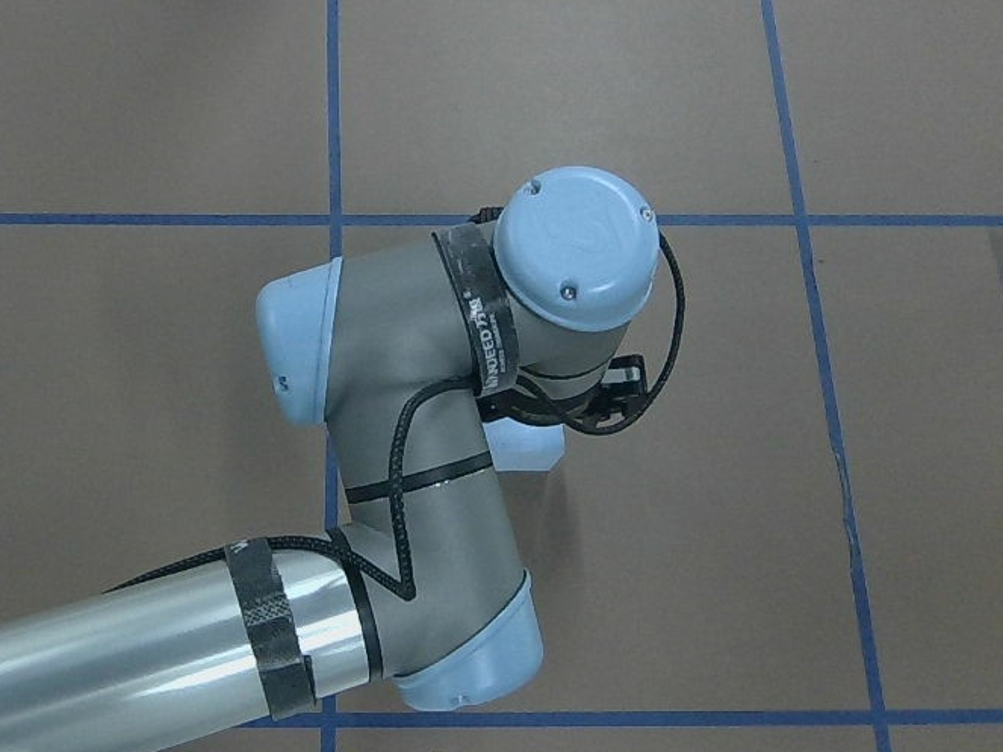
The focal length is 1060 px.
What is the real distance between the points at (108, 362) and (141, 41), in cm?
31.3
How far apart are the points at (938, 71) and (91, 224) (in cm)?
76.9
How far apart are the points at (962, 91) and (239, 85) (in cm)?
64.7
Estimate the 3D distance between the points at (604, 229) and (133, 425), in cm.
46.7
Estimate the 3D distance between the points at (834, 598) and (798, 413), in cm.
14.5
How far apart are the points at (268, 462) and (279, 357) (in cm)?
33.7
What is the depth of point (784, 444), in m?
0.832
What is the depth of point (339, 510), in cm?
81.2
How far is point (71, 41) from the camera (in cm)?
96.4
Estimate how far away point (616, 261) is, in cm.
47.9
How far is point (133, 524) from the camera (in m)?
0.808
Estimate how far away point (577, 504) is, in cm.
81.8
